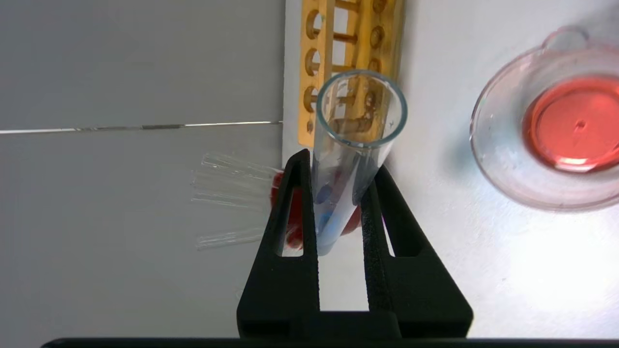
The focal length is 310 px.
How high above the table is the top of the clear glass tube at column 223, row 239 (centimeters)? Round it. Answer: Approx. 13 cm
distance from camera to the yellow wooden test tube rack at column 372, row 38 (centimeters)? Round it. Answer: Approx. 30 cm
